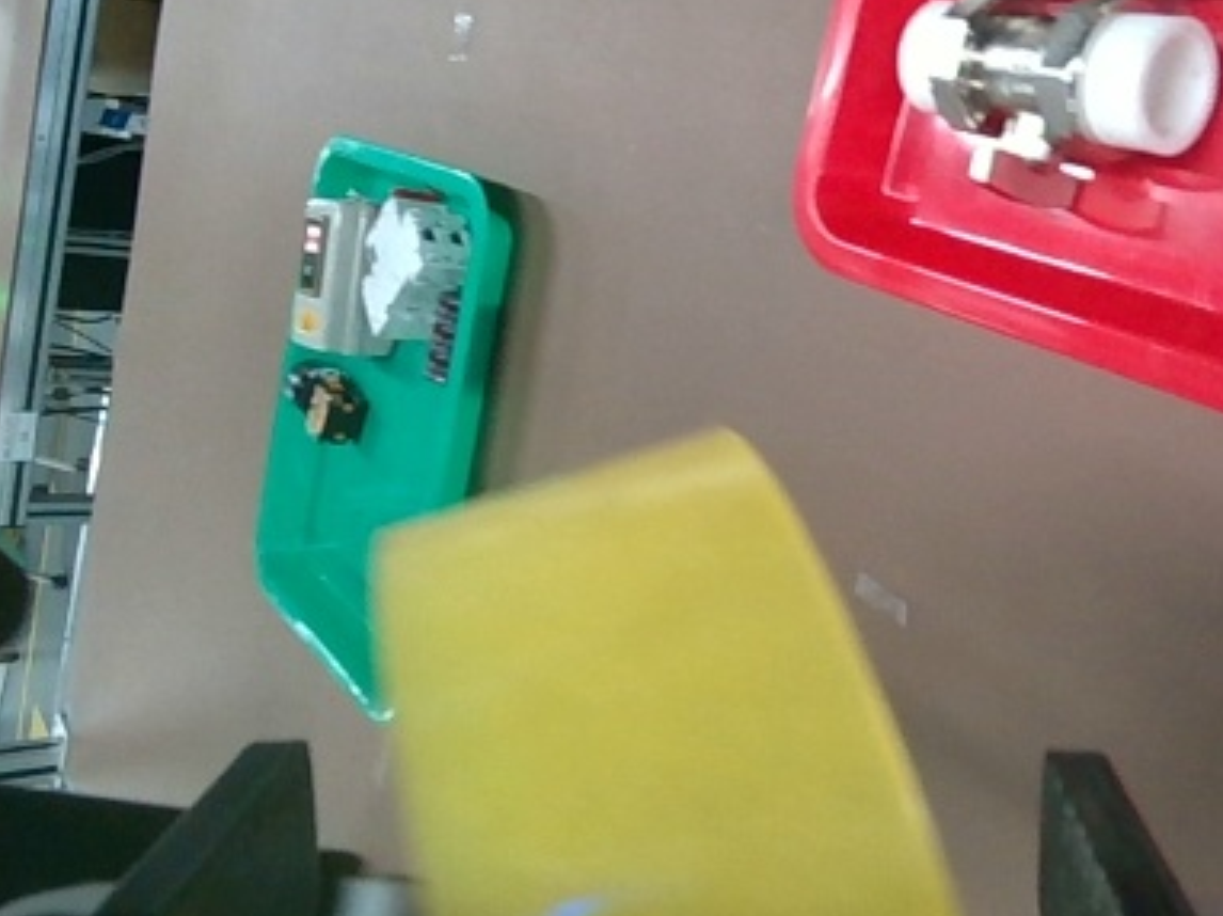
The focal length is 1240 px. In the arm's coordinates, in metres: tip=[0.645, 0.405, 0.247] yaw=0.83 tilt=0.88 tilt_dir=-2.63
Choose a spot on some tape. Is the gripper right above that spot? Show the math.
Tape: pixel (670, 805)
Going straight down, the gripper lands at: (691, 779)
Error right in the image ≈ 0.017 m
Error up in the image ≈ 0.002 m
Image right, in the arm's axes = (cos(yaw), sin(yaw)) = (cos(0.83), sin(0.83)) = (0.675, 0.738)
Image up, in the arm's axes = (-sin(yaw), cos(yaw)) = (-0.738, 0.675)
Move = error right × image right + error up × image up = 0.017 × (0.675, 0.738) + 0.002 × (-0.738, 0.675) = (0.010, 0.014) m
Goal = tip + move = (0.645, 0.405) + (0.010, 0.014) = (0.655, 0.419) m
Distance to move = √(0.010² + 0.014²) = 0.017 m
Lined up (within 0.02 m)? 0.017 < 0.02, so yes
